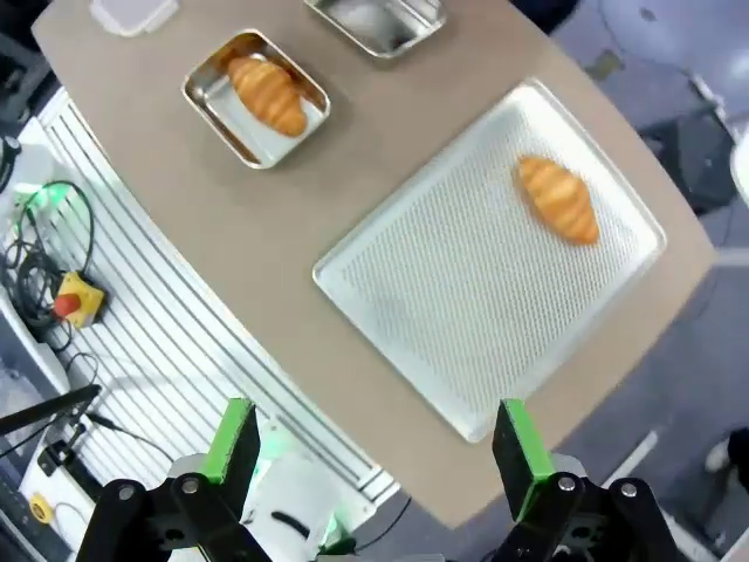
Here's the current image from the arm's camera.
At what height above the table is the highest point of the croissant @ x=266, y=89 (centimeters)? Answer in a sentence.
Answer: The top of the croissant @ x=266, y=89 is 5.1 centimetres above the table.
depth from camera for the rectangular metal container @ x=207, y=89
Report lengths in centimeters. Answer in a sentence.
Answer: The range from the camera to the rectangular metal container @ x=207, y=89 is 50.7 centimetres.
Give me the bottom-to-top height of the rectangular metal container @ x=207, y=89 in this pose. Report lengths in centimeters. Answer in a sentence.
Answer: In this pose, the height of the rectangular metal container @ x=207, y=89 is 4.3 centimetres.
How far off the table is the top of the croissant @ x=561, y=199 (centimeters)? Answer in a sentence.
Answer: The top of the croissant @ x=561, y=199 is 5.1 centimetres above the table.
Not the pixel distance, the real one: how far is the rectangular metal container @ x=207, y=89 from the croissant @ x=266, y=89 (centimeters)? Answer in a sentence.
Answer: The distance of the rectangular metal container @ x=207, y=89 from the croissant @ x=266, y=89 is about 10.4 centimetres.
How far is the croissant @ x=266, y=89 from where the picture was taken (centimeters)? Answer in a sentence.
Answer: The image puts the croissant @ x=266, y=89 at a depth of 47.3 centimetres.
